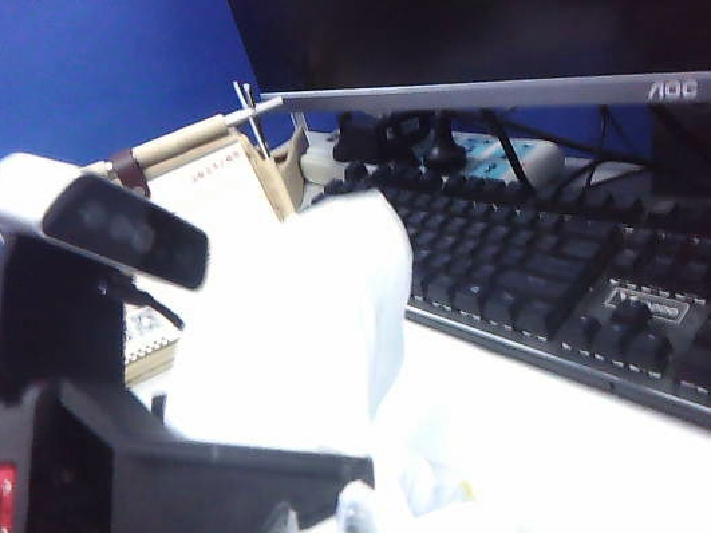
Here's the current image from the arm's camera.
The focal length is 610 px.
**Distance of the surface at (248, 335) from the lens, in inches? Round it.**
~7 inches

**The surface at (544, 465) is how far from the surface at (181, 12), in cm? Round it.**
~59 centimeters

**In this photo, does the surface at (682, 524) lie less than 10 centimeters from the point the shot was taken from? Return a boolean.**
false

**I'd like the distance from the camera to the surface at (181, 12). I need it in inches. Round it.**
~26 inches

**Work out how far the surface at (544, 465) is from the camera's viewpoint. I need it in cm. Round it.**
~31 centimeters

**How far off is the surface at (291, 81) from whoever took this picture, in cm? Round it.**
~46 centimeters

